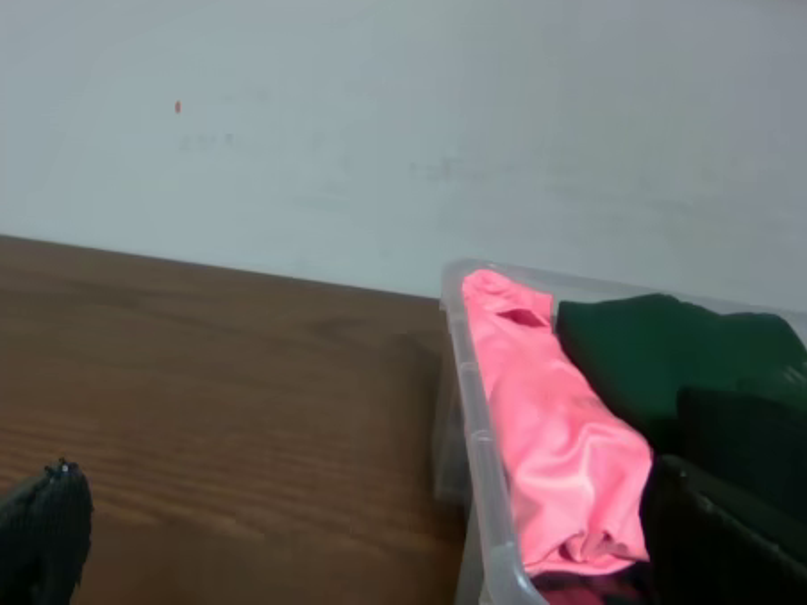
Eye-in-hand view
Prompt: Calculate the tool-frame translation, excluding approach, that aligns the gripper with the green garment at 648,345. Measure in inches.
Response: 6.6 in to the right, 4.0 in down

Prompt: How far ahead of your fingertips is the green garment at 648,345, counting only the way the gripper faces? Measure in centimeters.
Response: 20.8 cm

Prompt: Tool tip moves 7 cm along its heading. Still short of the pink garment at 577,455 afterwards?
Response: Yes

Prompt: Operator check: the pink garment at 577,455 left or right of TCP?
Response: Right

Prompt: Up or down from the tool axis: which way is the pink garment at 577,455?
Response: Down

